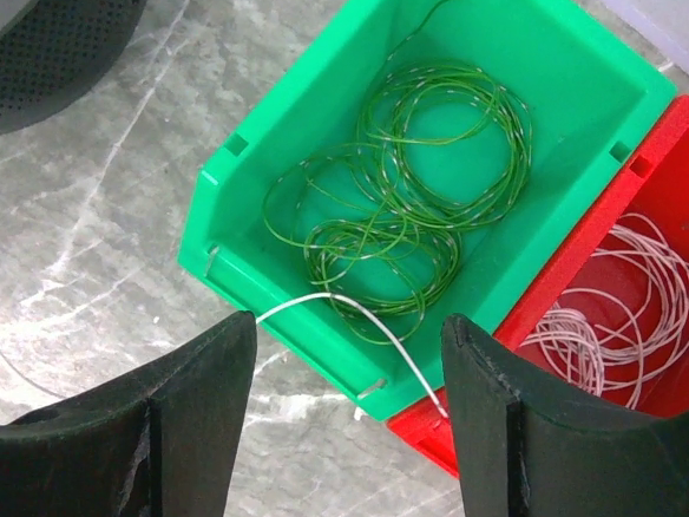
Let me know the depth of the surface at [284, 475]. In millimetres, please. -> I'd say 264 millimetres.
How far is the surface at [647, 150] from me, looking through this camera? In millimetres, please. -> I'd estimate 188 millimetres.
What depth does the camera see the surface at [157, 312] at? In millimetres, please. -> It's 266 millimetres away.
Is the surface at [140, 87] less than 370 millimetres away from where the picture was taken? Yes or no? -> Yes
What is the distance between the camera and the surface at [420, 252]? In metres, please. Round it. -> 0.26 metres or so.
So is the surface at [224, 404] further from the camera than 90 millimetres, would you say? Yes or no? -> Yes
